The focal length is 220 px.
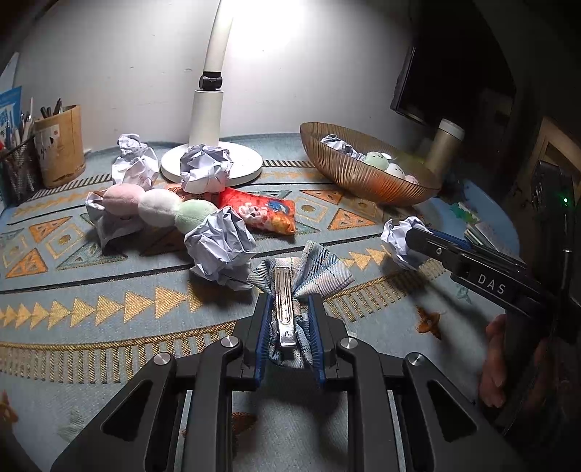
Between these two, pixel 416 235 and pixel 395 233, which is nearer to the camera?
pixel 416 235

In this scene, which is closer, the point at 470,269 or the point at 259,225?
the point at 470,269

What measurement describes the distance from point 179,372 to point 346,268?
112mm

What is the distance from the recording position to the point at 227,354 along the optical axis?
6.9 cm

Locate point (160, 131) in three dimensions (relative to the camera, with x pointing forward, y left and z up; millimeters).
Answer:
(323, 233, 204)

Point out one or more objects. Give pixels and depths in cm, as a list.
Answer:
- bow clip (285, 309): 11.2 cm

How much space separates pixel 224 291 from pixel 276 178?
8.43 inches

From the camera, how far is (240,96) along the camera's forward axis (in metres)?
0.346

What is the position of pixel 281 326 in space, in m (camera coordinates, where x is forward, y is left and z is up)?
(0.105, 0.003, -0.042)

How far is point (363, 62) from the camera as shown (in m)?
0.366

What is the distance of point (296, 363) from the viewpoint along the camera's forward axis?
103 mm

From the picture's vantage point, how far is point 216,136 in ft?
1.038

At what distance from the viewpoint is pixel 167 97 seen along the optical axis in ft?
0.945

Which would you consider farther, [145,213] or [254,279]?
[145,213]

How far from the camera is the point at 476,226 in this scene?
1.156 ft

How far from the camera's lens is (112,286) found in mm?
137

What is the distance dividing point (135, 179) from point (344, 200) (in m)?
0.278

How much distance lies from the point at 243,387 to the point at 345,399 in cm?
9.3
